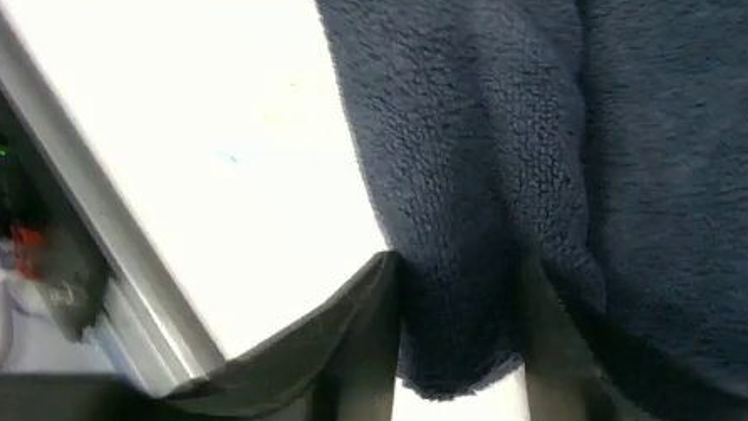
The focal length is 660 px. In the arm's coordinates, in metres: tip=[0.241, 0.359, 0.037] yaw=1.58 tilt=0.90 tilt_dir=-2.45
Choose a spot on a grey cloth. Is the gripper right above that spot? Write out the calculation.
Grey cloth: pixel (706, 94)
Where the gripper would land: (458, 267)
Offset right in the picture ≈ 0.045 m
Offset up in the picture ≈ 0.041 m
Picture right, in the arm's axes = (cos(yaw), sin(yaw)) = (cos(1.58), sin(1.58)) = (-0.009, 1.000)
Picture up, in the arm's axes = (-sin(yaw), cos(yaw)) = (-1.000, -0.009)
Move = offset right · picture right + offset up · picture up = 0.045 · (-0.009, 1.000) + 0.041 · (-1.000, -0.009) = (-0.041, 0.045) m
New position = tip + move = (0.241, 0.359) + (-0.041, 0.045) = (0.200, 0.404) m
Length of the move = √((-0.041)² + 0.045²) = 0.061 m
Lined up (within 0.02 m)? 0.061 ≥ 0.02, so no
